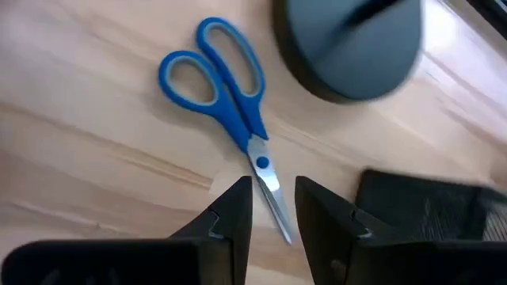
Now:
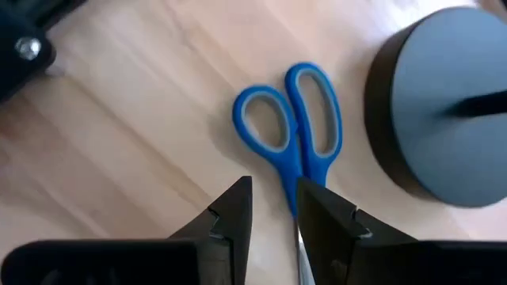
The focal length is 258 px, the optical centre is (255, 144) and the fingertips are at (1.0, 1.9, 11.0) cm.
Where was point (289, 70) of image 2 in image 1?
[196, 29]
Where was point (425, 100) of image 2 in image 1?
[322, 21]
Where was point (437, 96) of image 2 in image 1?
[332, 14]
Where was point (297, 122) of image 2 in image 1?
[219, 73]
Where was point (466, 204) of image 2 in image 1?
[377, 94]
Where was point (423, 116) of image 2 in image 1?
[325, 36]
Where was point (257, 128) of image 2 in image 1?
[187, 90]
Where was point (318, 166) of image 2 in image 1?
[251, 105]
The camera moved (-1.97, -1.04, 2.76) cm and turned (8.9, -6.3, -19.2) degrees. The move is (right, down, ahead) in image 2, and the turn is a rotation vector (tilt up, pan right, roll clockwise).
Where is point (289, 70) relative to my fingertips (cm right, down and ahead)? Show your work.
Match in image 1: (196, 29)
Lens distortion: small
With the camera's turn undone = (196, 29) rotated by (-8.9, 6.3, 19.2) degrees = (259, 67)
Disparity in x = 259 - 289 = -30 px
Pixels from centre = 259 - 255 = 4 px
Depth = (focal length × move right - pixels from centre × move ahead) / disparity = (258 × (-1.97) - 4 × 2.76) / (-30) = (-508.26 - 11.04) / (-30) = -519.3 / (-30) = 17.3 cm
Right of the camera = (x - centre x) × depth / focal length = (289 - 255) × 17.3 / 258 = 2.3 cm
Down from the camera = (y - centre y) × depth / focal length = (70 - 144) × 17.3 / 258 = -5.0 cm
From the fingertips = (right, down, depth) - fingertips = (2.3, -5.0, 17.3) - (1.0, 1.9, 11.0) = (1.3, -6.9, 6.3) cm
Between the fingers? no
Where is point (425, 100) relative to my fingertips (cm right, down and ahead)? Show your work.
Match in image 1: (322, 21)
Lens distortion: small
With the camera's turn undone = (322, 21) rotated by (-8.9, 6.3, 19.2) degrees = (379, 95)
Disparity in x = 379 - 425 = -46 px
Pixels from centre = 379 - 255 = 124 px
Depth = (focal length × move right - pixels from centre × move ahead) / disparity = (258 × (-1.97) - 124 × 2.76) / (-46) = (-508.26 - 342.24) / (-46) = -850.5 / (-46) = 18.5 cm
Right of the camera ≈ 12.4 cm
Down from the camera ≈ -3.2 cm
From the fingertips = (right, down, depth) - fingertips = (12.4, -3.2, 18.5) - (1.0, 1.9, 11.0) = (11.4, -5.1, 7.5) cm
Between the fingers? no
